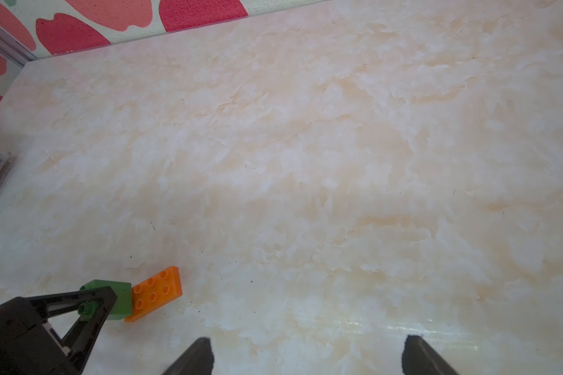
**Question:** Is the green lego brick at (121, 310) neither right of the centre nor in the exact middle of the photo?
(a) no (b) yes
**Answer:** (b) yes

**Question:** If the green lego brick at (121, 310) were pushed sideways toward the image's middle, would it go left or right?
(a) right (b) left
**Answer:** (a) right

